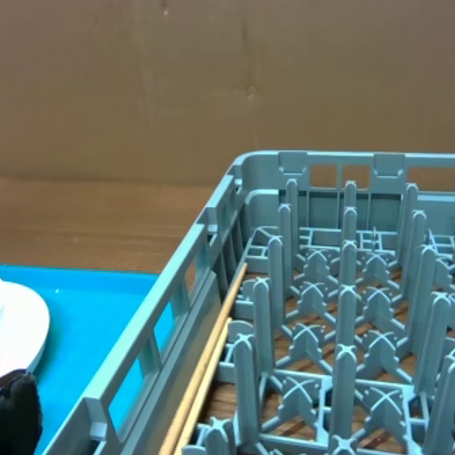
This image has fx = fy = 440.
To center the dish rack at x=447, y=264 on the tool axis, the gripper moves 7.6 inches to the right and 5.2 inches down.
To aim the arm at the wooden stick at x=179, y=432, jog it 1.6 inches to the left and 5.6 inches down.
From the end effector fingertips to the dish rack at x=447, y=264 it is 15.0 inches.
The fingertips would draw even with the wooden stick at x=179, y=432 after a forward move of 4.4 inches.
